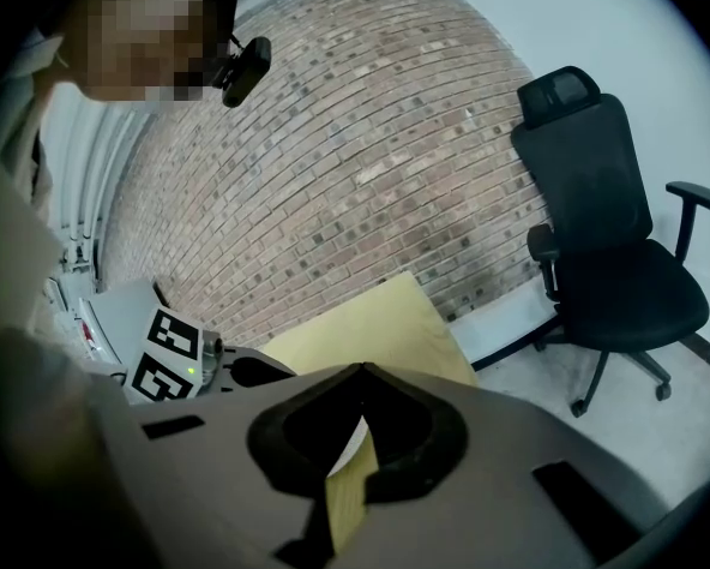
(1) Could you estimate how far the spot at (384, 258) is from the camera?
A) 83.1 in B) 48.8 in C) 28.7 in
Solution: C)
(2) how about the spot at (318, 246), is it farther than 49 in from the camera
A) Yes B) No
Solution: B)
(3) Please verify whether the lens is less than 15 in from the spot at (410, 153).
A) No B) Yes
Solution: A)
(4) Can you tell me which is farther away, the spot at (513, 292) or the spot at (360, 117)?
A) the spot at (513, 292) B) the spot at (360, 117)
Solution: A)
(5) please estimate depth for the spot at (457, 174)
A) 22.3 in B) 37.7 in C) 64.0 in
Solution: A)
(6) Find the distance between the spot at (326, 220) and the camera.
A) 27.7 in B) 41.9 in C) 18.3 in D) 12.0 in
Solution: A)
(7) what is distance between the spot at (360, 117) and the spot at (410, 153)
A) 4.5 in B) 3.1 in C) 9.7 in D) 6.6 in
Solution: C)
